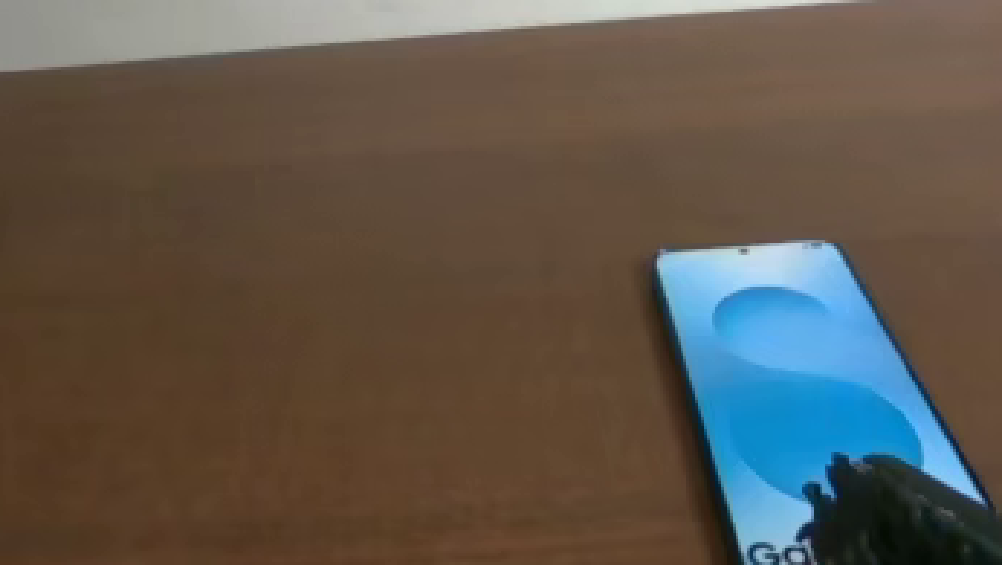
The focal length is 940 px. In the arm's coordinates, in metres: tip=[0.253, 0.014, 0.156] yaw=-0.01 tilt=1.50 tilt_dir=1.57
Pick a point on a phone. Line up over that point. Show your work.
Phone: pixel (803, 383)
Where the gripper would land: below the image
Offset right in the image: about 0.116 m
Offset up in the image: about 0.174 m
Image right, in the arm's axes = (cos(yaw), sin(yaw)) = (cos(-0.01), sin(-0.01)) = (1.000, -0.010)
Image up, in the arm's axes = (-sin(yaw), cos(yaw)) = (0.010, 1.000)
Move = offset right * image right + offset up * image up = 0.116 * (1.000, -0.010) + 0.174 * (0.010, 1.000) = (0.118, 0.173) m
Target = tip + move = (0.253, 0.014) + (0.118, 0.173) = (0.371, 0.187) m
Distance to move = sqrt(0.118^2 + 0.173^2) = 0.209 m
Lined up before moving (within 0.02 m)? 0.209 >= 0.02, so no
